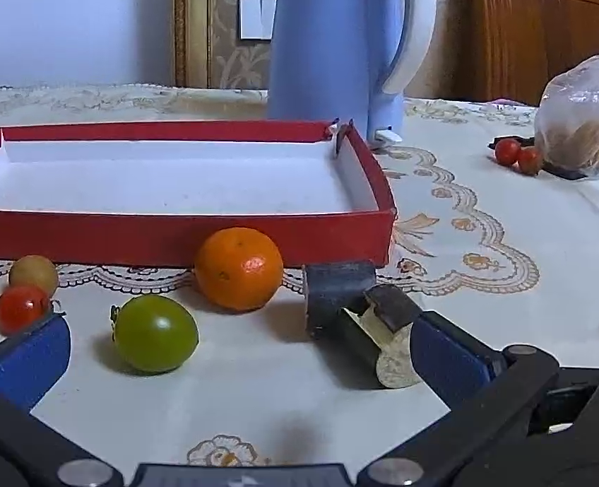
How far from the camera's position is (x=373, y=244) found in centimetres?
29.9

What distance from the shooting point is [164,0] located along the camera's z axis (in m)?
0.992

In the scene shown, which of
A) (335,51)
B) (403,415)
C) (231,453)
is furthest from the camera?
(335,51)

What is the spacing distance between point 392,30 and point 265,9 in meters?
0.574

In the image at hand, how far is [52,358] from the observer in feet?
0.371

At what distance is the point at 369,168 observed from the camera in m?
0.378

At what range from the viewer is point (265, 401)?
0.677ft

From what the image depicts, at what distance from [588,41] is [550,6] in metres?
0.148

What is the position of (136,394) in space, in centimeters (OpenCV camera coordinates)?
(-6.5, 6.3, 20.2)

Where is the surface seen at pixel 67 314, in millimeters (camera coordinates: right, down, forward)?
(-115, 37, 246)

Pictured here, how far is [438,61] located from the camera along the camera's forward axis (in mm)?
1133

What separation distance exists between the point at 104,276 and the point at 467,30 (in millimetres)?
1077

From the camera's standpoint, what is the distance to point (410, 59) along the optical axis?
45.1 centimetres

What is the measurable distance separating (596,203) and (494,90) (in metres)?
0.716

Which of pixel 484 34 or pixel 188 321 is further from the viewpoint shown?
pixel 484 34

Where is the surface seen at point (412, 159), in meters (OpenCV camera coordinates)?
(0.110, -0.080, 0.502)

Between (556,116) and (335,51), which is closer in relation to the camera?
(556,116)

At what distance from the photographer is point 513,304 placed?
10.92 inches

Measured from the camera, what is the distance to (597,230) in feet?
1.199

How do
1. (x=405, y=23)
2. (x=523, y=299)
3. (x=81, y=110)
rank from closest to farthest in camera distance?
(x=523, y=299) → (x=405, y=23) → (x=81, y=110)

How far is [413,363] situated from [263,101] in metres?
0.601

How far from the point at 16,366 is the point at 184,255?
0.645ft

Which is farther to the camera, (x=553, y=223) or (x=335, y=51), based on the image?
(x=335, y=51)
